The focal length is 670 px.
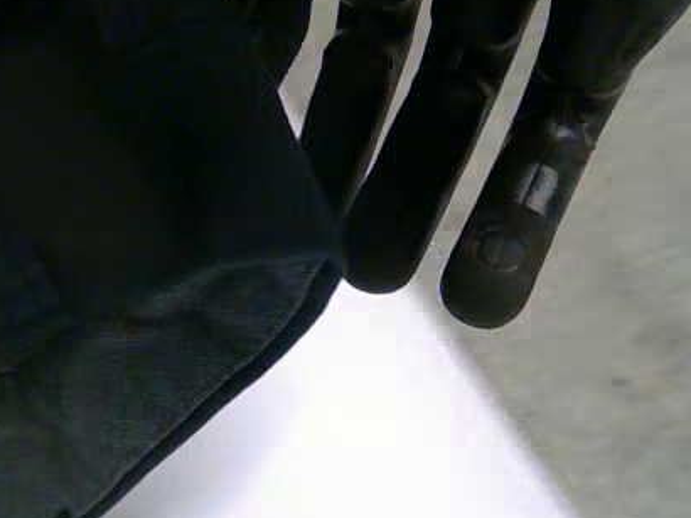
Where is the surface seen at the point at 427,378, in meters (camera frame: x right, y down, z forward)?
(0.070, 0.104, 0.579)

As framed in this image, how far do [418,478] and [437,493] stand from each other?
22mm

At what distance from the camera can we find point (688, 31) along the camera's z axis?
544mm

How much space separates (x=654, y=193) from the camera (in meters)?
0.571

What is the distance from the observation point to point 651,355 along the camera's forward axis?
0.590 meters

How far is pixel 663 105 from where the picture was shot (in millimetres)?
559

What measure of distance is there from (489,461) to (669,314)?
195 millimetres

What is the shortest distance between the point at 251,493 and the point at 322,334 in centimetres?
17.1

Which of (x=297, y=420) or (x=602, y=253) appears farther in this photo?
(x=602, y=253)

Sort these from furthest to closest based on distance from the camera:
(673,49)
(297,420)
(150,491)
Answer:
(673,49) → (297,420) → (150,491)

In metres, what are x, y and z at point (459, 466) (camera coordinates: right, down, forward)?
(0.091, 0.167, 0.535)

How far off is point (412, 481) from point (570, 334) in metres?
0.230

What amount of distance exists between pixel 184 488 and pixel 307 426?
0.387ft

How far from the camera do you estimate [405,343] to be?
1.923 feet

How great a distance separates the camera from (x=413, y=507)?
0.453 m

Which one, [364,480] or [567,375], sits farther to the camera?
[567,375]

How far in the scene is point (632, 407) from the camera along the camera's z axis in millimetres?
603

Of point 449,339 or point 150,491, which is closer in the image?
point 150,491

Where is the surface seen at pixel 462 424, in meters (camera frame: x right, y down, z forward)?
(0.101, 0.144, 0.581)

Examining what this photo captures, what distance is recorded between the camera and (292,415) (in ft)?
1.333

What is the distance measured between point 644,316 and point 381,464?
0.924ft

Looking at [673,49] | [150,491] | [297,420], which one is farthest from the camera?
[673,49]

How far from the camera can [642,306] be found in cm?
58.7
